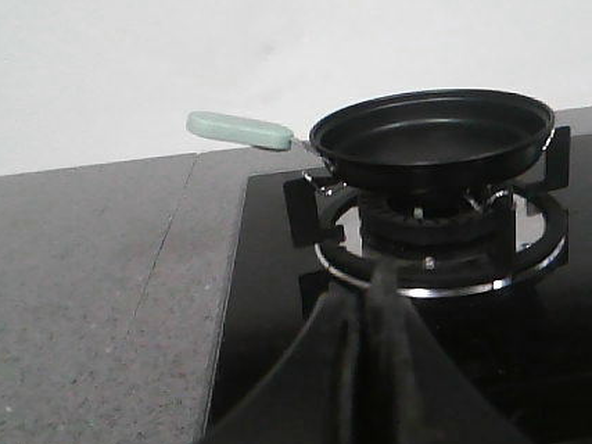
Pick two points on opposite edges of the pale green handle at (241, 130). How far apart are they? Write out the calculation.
Actual span ≈ 6.2 cm
Edge pixels: (188, 121), (292, 139)
Span in the image = sqrt((292 - 188)^2 + (139 - 121)^2) = 106 px
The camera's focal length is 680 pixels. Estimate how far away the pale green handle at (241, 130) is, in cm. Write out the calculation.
Distance from the camera = focal length * actual span / span in the image = 680 * 6.2 / 106 = 39.8 cm
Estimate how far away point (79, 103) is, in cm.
70.0
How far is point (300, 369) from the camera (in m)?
0.09
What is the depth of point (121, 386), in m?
0.37
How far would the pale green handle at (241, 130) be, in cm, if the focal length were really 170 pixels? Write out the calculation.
Distance from the camera = focal length * actual span / span in the image = 170 * 6.2 / 106 = 9.9 cm
